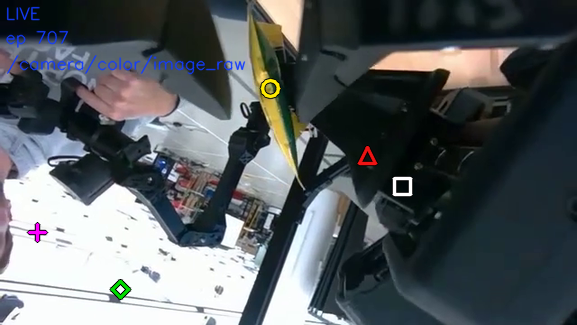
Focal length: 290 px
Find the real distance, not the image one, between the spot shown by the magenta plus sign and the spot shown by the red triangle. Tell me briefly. I'd say 4.36 meters.
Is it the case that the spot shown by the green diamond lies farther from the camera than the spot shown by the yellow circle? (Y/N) Y
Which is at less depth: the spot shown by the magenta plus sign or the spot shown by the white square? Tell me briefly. The spot shown by the white square, it seems.
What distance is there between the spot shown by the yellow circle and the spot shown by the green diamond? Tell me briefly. Looks like 4.34 meters.
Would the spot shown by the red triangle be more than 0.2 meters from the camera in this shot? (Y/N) N
